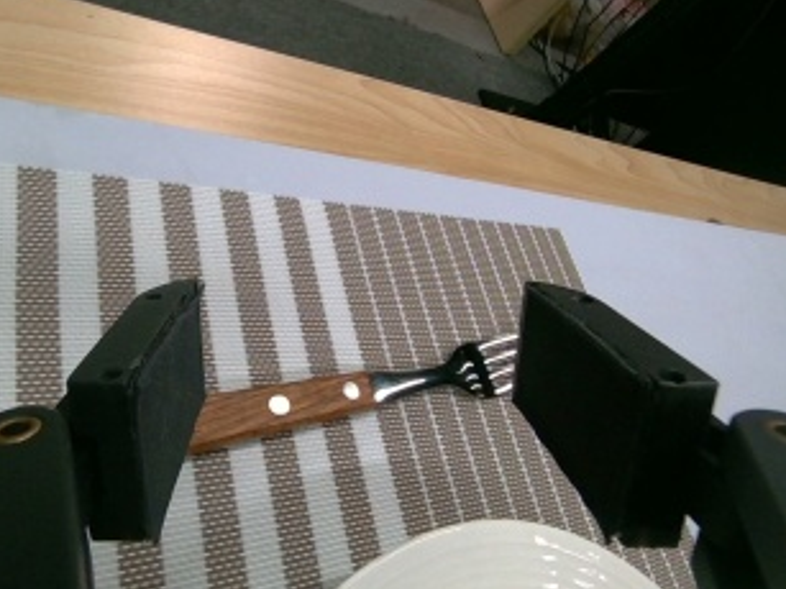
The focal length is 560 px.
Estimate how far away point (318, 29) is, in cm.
150.7
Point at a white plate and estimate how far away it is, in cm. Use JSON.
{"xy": [487, 556], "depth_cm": 14.9}
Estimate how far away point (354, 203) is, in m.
0.24
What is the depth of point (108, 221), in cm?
18.5
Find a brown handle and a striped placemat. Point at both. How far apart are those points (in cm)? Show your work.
Brown handle: pixel (262, 411), depth ≈ 16.8 cm
Striped placemat: pixel (11, 254), depth ≈ 16.6 cm
Gap across the image ≈ 8.9 cm
Depth gap = 16.8 - 16.6 = 0.2 cm
Distance = sqrt(gap across the image^2 + depth gap^2) = sqrt(8.9^2 + 0.2^2) = 8.9 cm
